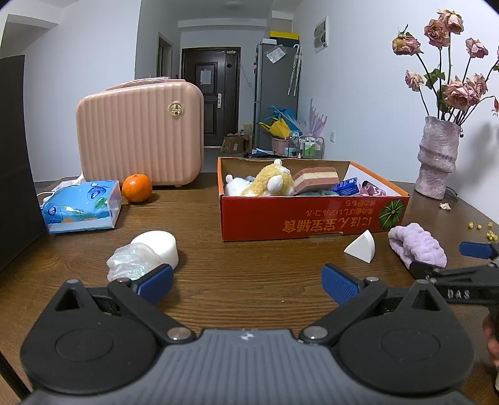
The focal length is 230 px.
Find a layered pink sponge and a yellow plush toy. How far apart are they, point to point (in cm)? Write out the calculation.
Layered pink sponge: at (315, 179), depth ≈ 38.2 cm
Yellow plush toy: at (271, 181), depth ≈ 30.6 cm
Gap across the image ≈ 8.3 cm
Depth gap = 38.2 − 30.6 = 7.6 cm
Total distance = √(gap across the image² + depth gap²) = √(8.3² + 7.6²) = 11.3 cm
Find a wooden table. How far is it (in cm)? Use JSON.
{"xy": [249, 259], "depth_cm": 29.7}
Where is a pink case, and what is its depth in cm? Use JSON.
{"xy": [140, 137], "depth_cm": 44.3}
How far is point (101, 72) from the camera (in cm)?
199.8
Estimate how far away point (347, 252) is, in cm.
31.0
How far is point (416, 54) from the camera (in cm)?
33.9
